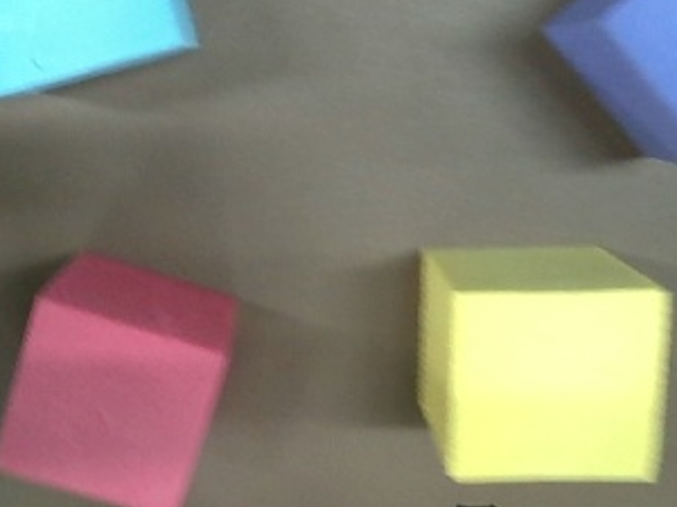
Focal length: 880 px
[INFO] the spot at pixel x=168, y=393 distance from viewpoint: 261 millimetres
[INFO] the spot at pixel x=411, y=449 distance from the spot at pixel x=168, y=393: 111 millimetres
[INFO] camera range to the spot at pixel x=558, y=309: 263 millimetres
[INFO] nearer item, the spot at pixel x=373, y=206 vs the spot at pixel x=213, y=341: the spot at pixel x=213, y=341
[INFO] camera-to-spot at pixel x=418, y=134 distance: 307 millimetres
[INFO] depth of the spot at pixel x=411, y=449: 334 millimetres
